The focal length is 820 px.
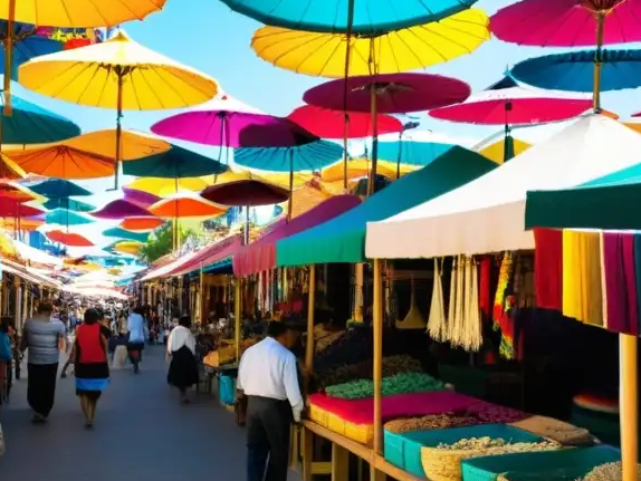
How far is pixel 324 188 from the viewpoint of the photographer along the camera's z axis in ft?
52.0

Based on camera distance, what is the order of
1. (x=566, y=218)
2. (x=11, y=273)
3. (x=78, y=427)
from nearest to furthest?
(x=566, y=218), (x=78, y=427), (x=11, y=273)

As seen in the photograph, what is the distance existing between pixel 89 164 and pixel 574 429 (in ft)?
29.9

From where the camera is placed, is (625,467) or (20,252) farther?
(20,252)

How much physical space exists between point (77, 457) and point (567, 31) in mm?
6797

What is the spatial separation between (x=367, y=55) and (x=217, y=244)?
8.47 meters

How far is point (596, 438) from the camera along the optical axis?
611 cm

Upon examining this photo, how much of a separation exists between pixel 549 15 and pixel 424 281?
9.51 feet

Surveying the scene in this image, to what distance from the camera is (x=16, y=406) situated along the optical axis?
13142 mm

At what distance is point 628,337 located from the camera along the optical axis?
3552 mm

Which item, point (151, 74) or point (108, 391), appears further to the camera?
point (108, 391)

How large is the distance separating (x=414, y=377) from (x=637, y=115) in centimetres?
511

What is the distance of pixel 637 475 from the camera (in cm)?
349

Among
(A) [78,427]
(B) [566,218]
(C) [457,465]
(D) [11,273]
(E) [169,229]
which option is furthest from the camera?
(E) [169,229]

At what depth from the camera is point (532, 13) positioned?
25.6ft

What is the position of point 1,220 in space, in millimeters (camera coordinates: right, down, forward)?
(-9840, -618, 24943)

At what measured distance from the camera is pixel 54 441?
9.84 meters

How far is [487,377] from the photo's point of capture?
8.05 meters

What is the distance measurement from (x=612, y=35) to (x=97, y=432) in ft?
25.2

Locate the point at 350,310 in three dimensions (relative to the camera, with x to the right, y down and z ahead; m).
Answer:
(0.41, 0.99, 11.46)

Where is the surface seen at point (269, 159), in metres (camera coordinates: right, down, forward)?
(-0.87, -1.38, 14.01)

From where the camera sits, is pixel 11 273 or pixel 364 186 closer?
pixel 364 186

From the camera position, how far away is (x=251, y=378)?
22.2 feet
